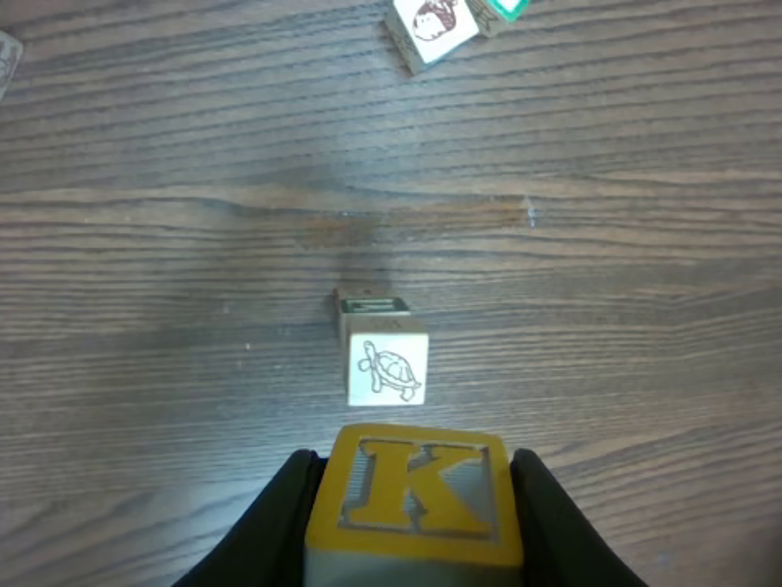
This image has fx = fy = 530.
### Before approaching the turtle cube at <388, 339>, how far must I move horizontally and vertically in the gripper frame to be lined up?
0.4 cm left, 3.2 cm down

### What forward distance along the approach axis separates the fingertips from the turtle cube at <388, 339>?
10.2 cm

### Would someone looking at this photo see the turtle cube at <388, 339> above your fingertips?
yes

